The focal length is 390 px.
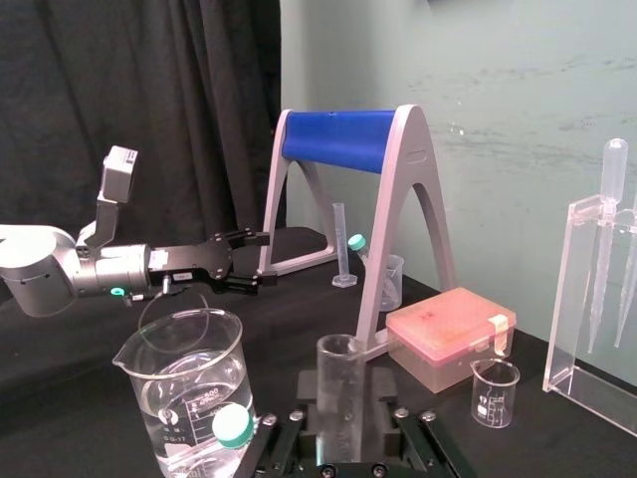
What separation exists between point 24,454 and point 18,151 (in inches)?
40.75

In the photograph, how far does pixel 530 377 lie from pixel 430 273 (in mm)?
584

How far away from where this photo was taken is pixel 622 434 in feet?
1.07

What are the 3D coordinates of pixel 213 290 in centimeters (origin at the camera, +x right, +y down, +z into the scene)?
(-12.8, 5.3, 46.0)

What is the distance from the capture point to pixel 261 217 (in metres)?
1.04

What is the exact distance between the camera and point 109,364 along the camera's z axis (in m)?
0.48

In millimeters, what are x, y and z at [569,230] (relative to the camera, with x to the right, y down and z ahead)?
(207, -12, 325)

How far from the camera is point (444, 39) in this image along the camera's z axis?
2.573ft

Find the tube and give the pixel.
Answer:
(340, 393)

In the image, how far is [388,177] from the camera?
1.331 ft

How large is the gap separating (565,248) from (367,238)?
859 millimetres

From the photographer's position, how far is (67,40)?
1046 millimetres

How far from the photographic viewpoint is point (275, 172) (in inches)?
25.06

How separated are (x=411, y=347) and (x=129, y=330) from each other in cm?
40.2

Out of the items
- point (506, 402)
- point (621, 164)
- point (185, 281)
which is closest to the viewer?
point (621, 164)

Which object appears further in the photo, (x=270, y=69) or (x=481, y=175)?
(x=270, y=69)

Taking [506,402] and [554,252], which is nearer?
[506,402]

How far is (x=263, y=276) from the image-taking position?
0.46m
